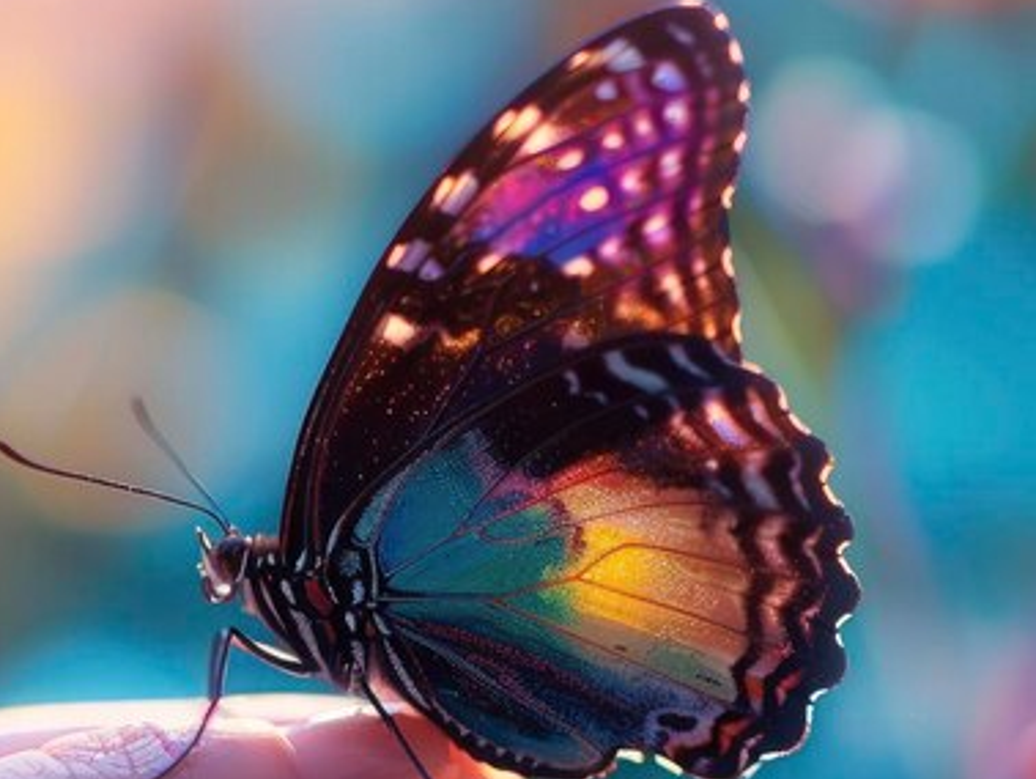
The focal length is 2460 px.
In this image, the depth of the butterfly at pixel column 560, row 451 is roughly 6.9 in.
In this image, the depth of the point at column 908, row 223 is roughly 9.0 in.
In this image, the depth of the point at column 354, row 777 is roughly 5.9 in.
